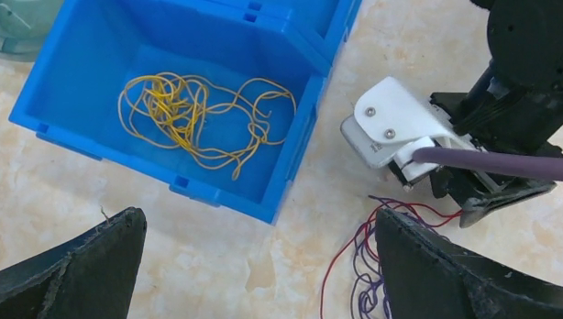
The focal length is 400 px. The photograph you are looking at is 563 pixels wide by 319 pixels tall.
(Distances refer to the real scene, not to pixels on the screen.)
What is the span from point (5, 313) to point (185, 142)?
0.346 meters

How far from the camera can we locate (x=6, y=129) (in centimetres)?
45.4

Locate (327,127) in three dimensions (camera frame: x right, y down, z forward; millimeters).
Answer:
(46, -32, 406)

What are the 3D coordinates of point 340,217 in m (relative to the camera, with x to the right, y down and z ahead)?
(0.057, 0.056, 0.386)

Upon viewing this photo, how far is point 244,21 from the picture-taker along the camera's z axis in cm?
31.7

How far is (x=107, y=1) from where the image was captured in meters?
0.366

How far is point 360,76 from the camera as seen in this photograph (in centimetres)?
41.3

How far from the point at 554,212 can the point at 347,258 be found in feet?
0.618

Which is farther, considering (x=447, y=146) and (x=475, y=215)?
(x=475, y=215)

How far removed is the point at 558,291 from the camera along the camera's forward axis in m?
0.079

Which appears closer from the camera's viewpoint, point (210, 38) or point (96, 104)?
point (210, 38)

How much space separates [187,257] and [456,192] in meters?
0.260

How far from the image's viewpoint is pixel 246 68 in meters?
0.409

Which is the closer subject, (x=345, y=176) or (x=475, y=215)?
(x=475, y=215)

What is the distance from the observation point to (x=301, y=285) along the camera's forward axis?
377 mm

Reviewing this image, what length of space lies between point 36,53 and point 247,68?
0.687 ft

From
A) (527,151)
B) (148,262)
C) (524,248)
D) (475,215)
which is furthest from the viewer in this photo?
(148,262)

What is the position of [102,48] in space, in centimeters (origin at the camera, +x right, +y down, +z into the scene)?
(-18.0, -11.2, 38.9)

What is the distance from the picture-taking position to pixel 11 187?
1.431ft

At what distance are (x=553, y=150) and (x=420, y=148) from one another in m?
0.120

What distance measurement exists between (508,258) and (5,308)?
0.392 meters

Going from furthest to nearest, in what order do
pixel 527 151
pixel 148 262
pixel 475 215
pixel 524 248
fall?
pixel 148 262 → pixel 524 248 → pixel 475 215 → pixel 527 151

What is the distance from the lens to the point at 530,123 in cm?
24.1
